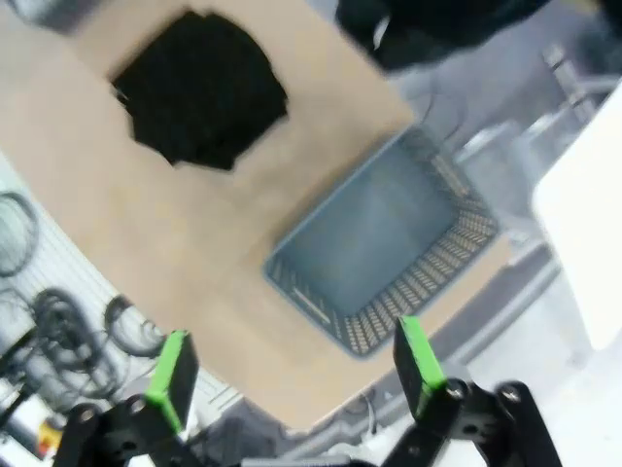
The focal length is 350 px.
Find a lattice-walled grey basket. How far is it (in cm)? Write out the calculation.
Location: (396, 233)
Edges: (333, 192), (434, 298)
Apparent span = sqrt((434 - 333)**2 + (298 - 192)**2) = 146 px
Actual span ~ 23.1 cm
Distance = focal length * actual span / apparent span = 350 * 23.1 / 146 = 55.4 cm
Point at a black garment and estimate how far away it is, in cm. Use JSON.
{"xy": [201, 94], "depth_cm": 45.7}
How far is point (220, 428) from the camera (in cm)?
178.0
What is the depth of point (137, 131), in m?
0.513
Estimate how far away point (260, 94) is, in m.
0.482
